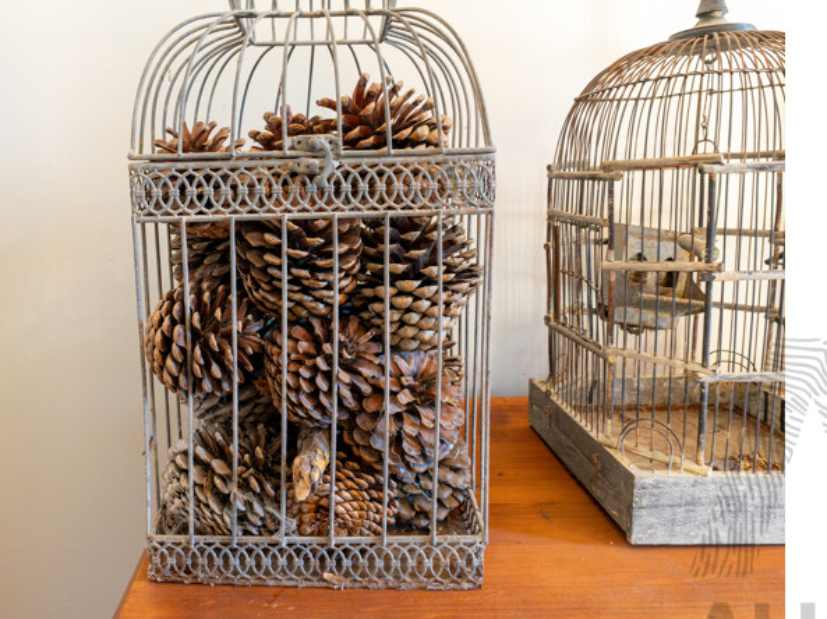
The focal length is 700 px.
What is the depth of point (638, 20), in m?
0.755
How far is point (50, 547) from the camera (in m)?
0.840
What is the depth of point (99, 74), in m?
0.760
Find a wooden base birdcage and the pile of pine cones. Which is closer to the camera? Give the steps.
Wooden base birdcage: pixel (672, 279), depth ≈ 59.7 cm
Pile of pine cones: pixel (317, 350), depth ≈ 48.6 cm
Depths: 48.6 < 59.7
Answer: pile of pine cones
